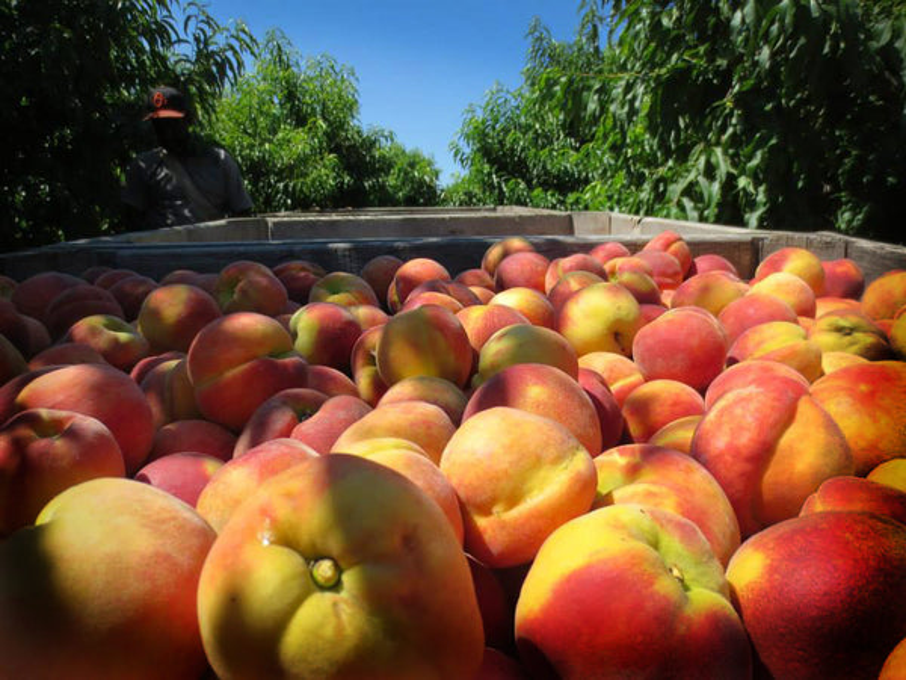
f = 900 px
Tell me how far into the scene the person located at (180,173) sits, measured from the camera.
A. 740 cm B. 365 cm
B.
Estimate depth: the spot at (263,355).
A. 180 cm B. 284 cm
A.
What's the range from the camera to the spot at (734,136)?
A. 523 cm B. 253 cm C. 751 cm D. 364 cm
D.
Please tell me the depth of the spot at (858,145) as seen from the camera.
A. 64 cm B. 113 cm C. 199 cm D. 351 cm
D.
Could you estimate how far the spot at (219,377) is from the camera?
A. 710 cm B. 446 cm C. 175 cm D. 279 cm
C.
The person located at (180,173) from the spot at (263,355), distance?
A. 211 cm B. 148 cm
A.
